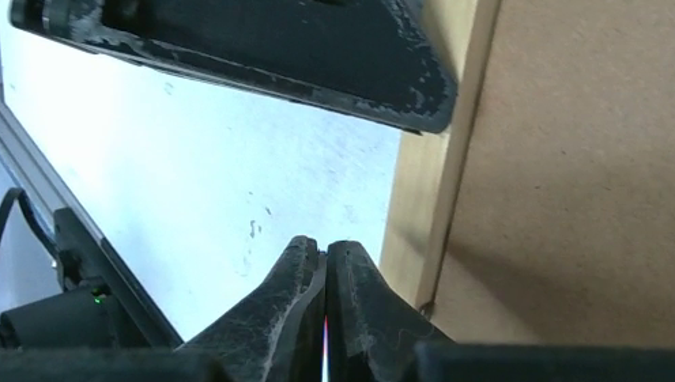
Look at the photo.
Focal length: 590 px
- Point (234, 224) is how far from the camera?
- 26cm from the camera.
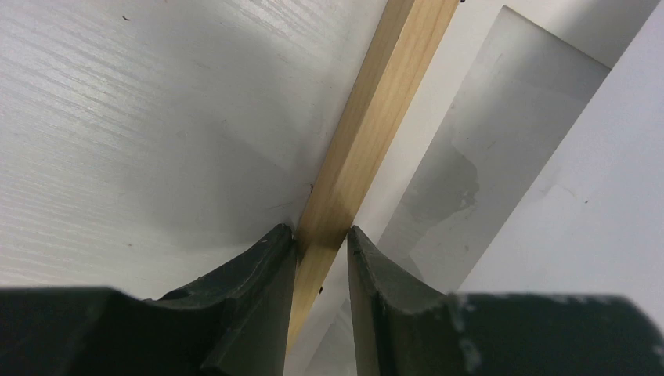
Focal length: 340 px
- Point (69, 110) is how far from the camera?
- 10cm from the camera.
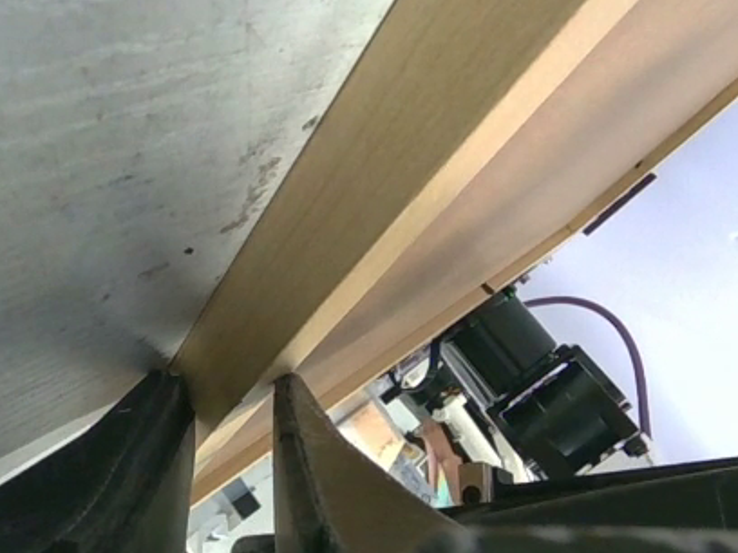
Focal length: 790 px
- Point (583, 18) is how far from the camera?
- 8cm from the camera.
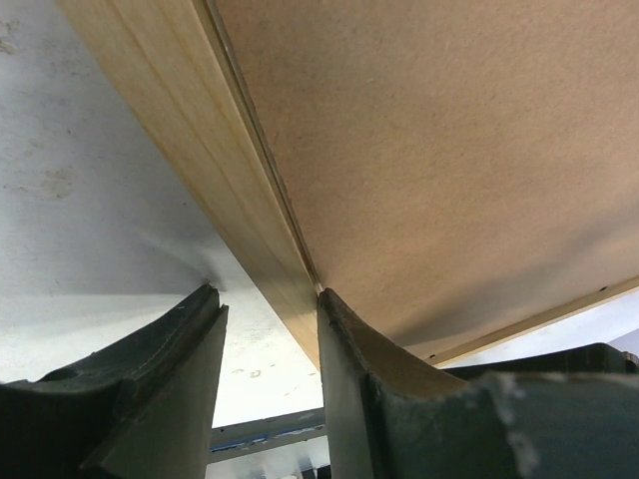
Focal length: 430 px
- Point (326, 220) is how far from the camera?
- 13cm from the camera.
